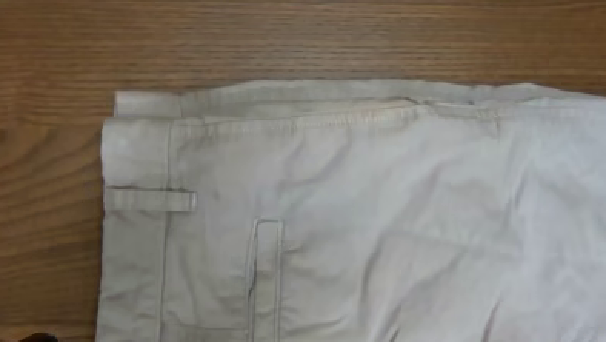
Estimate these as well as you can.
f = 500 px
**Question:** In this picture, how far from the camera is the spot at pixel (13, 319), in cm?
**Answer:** around 30.7 cm

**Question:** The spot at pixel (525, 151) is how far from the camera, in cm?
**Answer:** around 34.7 cm

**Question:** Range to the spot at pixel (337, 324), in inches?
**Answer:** around 12.8 in

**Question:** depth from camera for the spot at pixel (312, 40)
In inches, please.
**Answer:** around 13.6 in

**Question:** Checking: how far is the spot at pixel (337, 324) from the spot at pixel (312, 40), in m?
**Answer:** around 0.191 m

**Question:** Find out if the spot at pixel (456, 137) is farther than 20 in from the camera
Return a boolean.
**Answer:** false

